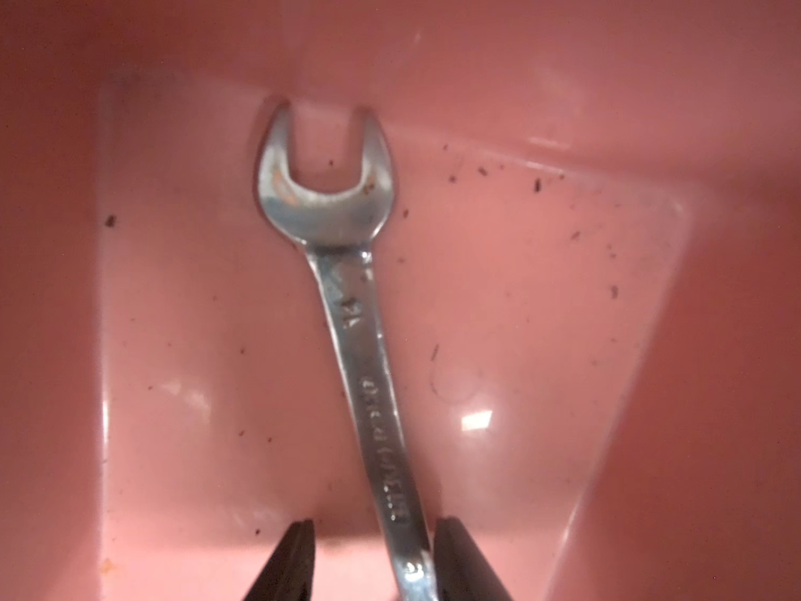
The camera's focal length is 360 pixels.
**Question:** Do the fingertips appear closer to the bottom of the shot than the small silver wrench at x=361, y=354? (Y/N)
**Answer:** Y

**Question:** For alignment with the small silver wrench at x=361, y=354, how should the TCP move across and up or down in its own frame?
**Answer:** 0.2 in left; 1.7 in up

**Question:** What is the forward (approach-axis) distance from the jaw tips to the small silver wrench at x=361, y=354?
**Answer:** roughly 0.4 in

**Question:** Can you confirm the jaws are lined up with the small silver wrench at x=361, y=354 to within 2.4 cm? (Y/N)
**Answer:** N

